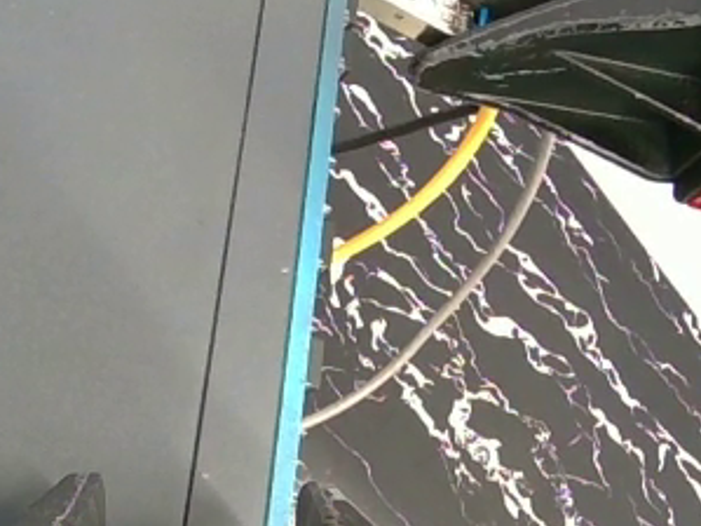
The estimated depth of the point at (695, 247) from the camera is 78.8 centimetres.
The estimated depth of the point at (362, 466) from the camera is 56.0 centimetres.
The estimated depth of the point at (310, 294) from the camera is 19.1 centimetres.
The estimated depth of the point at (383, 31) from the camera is 72.4 centimetres.
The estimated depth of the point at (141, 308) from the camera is 16.9 centimetres.
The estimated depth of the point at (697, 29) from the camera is 24.0 centimetres.
